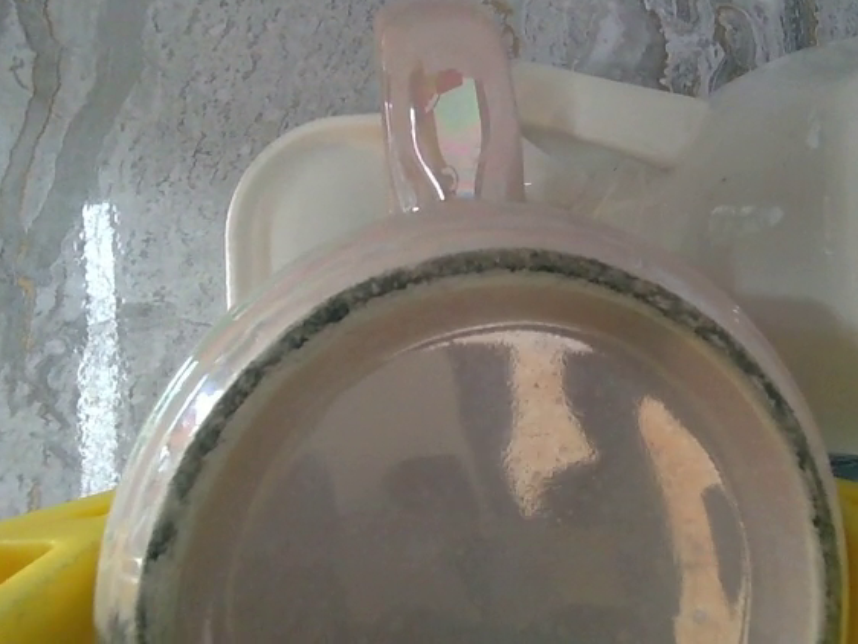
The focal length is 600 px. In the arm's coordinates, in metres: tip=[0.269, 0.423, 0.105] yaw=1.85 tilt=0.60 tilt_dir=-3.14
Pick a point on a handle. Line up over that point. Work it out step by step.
Handle: at (451, 132)
Spot straight below the gripper: (479, 504)
Offset right in the picture ≈ -0.006 m
Offset up in the picture ≈ 0.055 m
Picture right, in the arm's axes = (cos(yaw), sin(yaw)) = (cos(1.85), sin(1.85)) = (-0.276, 0.961)
Picture up, in the arm's axes = (-sin(yaw), cos(yaw)) = (-0.961, -0.276)
Move = offset right * picture right + offset up * picture up = -0.006 * (-0.276, 0.961) + 0.055 * (-0.961, -0.276) = (-0.051, -0.021) m
Target = tip + move = (0.269, 0.423) + (-0.051, -0.021) = (0.218, 0.402) m
Length of the move = sqrt((-0.051)^2 + (-0.021)^2) = 0.055 m
Lined up before the move (within 0.02 m)? 0.055 >= 0.02, so no
